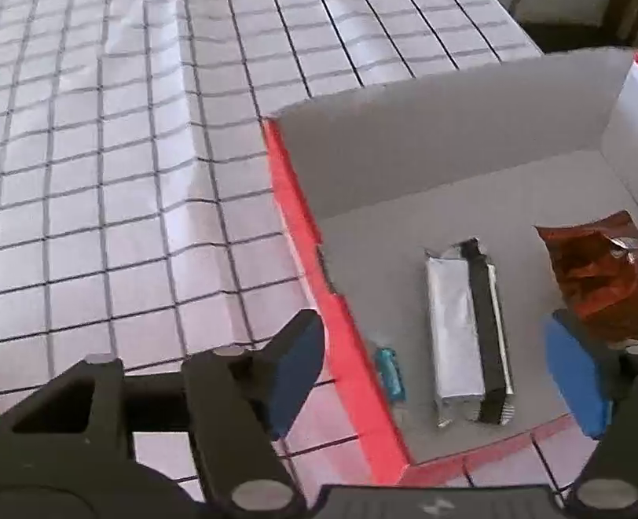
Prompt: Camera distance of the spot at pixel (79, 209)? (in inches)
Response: ~16.4 in

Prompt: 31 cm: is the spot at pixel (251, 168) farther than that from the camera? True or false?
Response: True

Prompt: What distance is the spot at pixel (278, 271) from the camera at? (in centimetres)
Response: ~39.0 cm

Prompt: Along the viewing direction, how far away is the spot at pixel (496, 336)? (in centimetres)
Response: ~33.7 cm

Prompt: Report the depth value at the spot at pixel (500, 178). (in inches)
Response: ~16.8 in

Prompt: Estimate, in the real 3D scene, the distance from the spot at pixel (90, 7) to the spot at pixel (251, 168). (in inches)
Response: ~11.8 in

